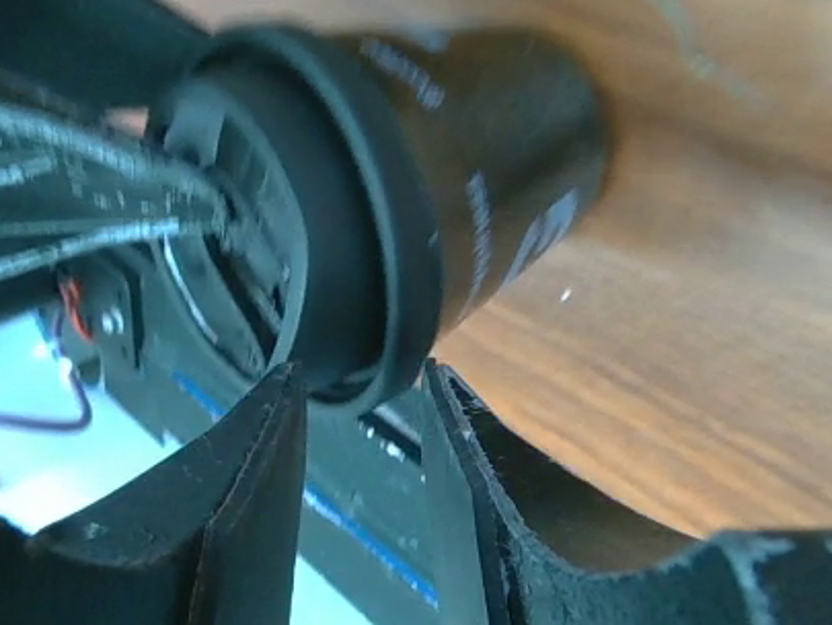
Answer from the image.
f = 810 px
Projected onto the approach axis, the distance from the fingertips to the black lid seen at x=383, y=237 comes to seventeen millimetres.
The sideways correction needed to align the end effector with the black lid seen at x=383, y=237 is four millimetres right.
